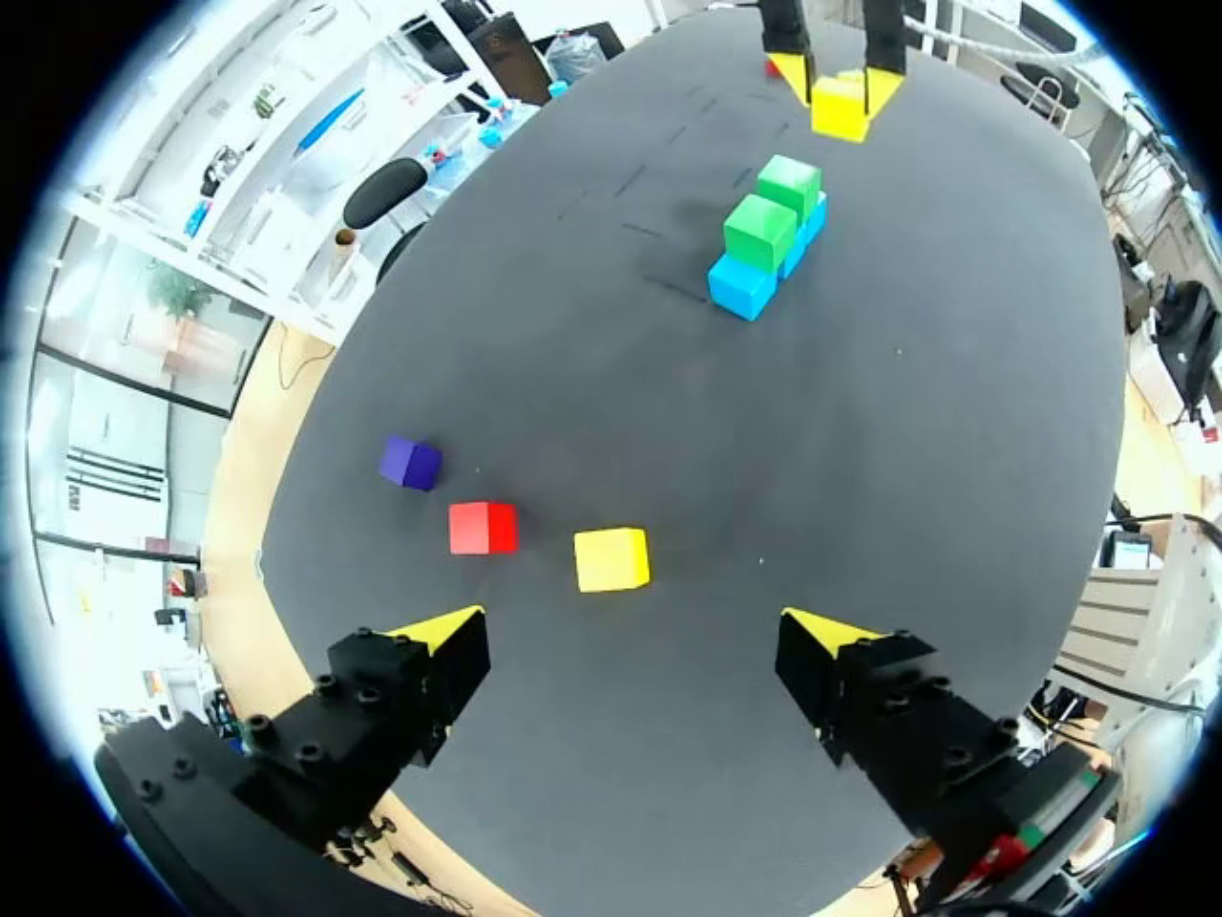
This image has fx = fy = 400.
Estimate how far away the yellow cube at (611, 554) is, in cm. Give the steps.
Real span ≈ 3.0 cm
Endpoints: (609, 530), (615, 591)
Apparent span = √((615 - 609)² + (591 - 530)²) = 61 px
Distance = focal length · real span / apparent span = 400 · 3.0 / 61 = 19.7 cm
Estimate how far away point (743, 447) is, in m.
0.214
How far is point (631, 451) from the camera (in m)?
0.231
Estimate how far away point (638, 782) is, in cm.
19.4
